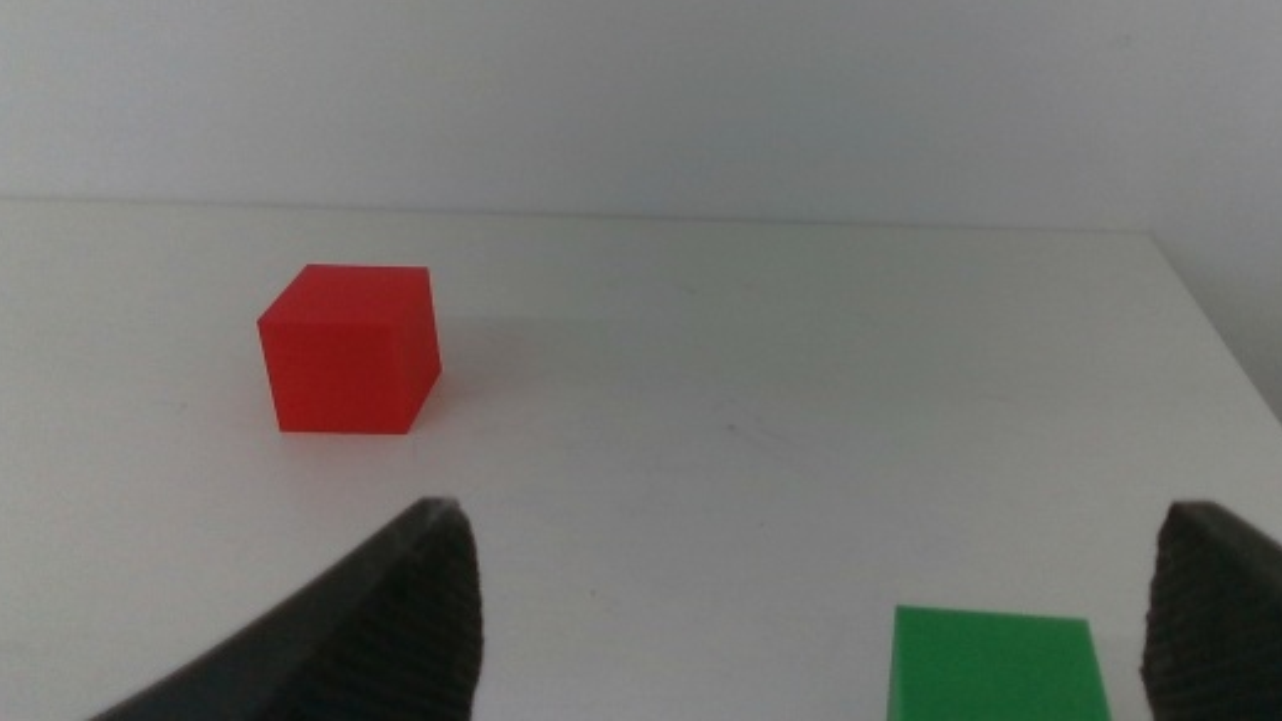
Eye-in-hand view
Width-wise, the red cube at (347, 327) comes in at 70 millimetres.
From where the picture was taken, the green cube at (989, 667) is about 282 millimetres away.
The red cube at (347, 327) has a depth from the camera of 435 millimetres.
